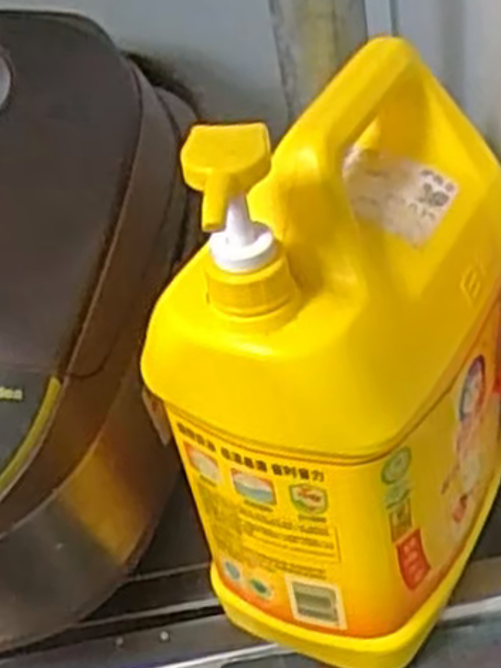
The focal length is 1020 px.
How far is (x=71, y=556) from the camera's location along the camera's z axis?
21.17 inches

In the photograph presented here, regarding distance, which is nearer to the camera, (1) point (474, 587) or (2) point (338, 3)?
(2) point (338, 3)

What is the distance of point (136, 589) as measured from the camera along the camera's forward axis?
629 millimetres

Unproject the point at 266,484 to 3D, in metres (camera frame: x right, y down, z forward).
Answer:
(0.007, 0.068, 0.457)

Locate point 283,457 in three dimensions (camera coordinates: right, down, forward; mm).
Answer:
(14, 53, 437)

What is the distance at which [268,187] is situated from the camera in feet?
1.433

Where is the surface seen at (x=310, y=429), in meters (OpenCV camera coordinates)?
(0.024, 0.039, 0.419)

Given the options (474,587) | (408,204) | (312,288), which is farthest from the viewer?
(474,587)

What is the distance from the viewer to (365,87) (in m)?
0.452

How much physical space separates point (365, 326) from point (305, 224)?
56 millimetres

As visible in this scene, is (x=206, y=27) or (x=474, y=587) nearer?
(x=474, y=587)

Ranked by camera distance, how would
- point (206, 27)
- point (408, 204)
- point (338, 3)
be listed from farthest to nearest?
1. point (206, 27)
2. point (338, 3)
3. point (408, 204)

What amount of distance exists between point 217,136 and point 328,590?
9.21 inches

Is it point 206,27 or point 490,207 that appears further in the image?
point 206,27

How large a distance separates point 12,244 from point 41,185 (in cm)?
3.5

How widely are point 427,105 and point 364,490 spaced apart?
183 mm

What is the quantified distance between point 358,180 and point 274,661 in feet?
0.907

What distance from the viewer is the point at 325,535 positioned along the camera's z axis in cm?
46.6

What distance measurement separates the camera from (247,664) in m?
0.574

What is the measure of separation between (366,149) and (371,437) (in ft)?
0.501

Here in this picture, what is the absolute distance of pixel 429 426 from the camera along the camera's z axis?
1.485 feet

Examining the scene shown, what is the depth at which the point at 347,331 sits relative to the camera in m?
0.402

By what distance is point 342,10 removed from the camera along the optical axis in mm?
540
